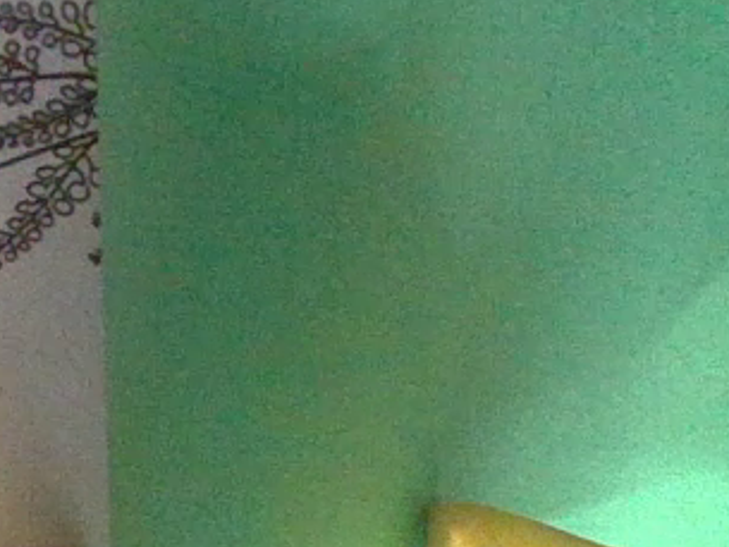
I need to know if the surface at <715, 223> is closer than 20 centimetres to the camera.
yes
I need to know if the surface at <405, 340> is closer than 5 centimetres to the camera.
no
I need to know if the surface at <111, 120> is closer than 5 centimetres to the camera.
no
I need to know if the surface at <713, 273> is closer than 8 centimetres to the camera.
no
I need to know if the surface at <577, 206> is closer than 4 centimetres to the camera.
no
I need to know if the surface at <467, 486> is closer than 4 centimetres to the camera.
no
